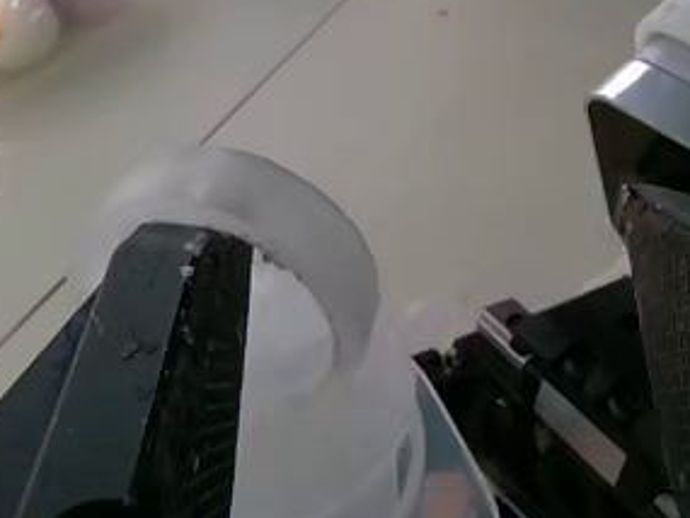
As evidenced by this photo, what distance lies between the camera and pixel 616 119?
0.142 metres

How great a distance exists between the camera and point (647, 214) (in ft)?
0.336

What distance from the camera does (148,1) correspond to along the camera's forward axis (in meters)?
0.582

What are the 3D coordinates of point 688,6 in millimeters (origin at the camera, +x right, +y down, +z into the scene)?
(52, -38, 140)

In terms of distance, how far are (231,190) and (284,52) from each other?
45.7 cm

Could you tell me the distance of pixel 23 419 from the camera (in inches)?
2.70

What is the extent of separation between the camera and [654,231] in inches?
3.88

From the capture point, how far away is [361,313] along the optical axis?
12.0cm

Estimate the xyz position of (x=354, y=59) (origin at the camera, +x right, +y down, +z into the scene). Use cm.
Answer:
(0.5, -11.4, 53.6)

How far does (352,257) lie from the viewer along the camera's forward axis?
11.3 centimetres

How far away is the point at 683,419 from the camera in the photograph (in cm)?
8.6

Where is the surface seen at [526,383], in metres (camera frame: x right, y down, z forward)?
(0.031, 0.021, 0.169)

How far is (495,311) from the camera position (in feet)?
0.637
